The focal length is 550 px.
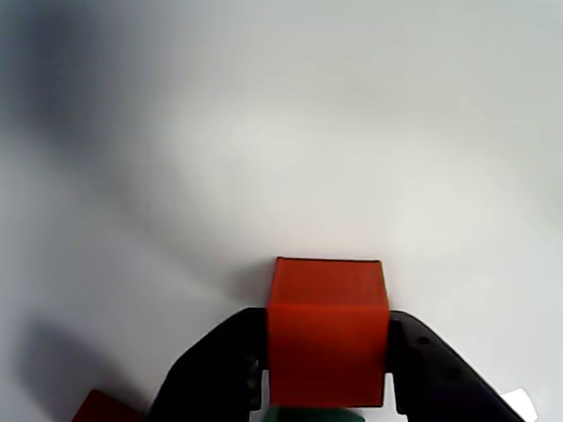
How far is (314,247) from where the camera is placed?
10.6 cm

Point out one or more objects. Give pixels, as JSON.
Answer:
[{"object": "white plate", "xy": [250, 131]}, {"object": "red cube", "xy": [328, 317]}]

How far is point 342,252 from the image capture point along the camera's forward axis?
106 millimetres

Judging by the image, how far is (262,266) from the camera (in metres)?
0.11

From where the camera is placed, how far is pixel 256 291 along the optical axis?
0.11m
